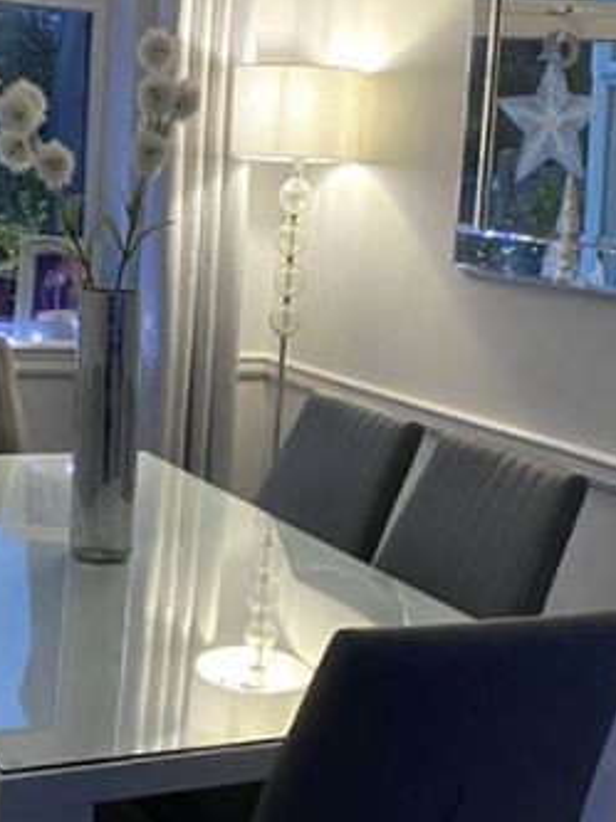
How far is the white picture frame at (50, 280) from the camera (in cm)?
436.3
